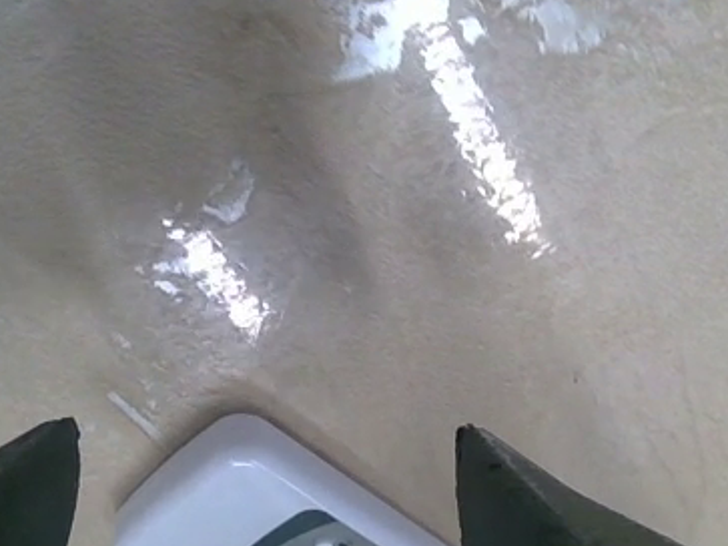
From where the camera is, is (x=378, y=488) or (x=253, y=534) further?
(x=378, y=488)

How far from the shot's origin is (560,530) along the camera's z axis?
95 mm

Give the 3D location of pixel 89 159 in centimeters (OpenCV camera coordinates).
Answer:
(-5.5, -2.3, 15.4)

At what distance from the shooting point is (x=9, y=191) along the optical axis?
154 mm

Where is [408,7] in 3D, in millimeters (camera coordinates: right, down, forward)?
(8, -50, 151)

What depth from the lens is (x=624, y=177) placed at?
17.7 centimetres

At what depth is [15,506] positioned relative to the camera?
0.351 ft

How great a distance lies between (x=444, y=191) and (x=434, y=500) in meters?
0.092

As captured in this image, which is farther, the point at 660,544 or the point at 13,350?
the point at 13,350

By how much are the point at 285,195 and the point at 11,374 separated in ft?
0.252

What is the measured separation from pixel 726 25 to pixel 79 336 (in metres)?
0.152

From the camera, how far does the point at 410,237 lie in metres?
0.175

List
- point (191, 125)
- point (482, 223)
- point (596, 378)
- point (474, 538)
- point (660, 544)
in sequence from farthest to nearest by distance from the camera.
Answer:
point (596, 378)
point (482, 223)
point (191, 125)
point (474, 538)
point (660, 544)

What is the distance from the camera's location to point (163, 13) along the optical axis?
144 mm

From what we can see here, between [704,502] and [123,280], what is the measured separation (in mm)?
179

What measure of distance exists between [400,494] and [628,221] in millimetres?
93

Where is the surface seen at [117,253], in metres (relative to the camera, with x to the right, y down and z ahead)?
(-0.053, -0.004, 0.165)

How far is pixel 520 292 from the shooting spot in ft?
0.612

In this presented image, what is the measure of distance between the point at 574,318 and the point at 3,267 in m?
0.132

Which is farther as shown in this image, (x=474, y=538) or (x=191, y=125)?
(x=191, y=125)

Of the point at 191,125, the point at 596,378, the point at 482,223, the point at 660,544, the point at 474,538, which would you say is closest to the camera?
the point at 660,544

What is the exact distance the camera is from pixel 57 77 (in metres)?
0.146

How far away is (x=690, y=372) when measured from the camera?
0.207 metres
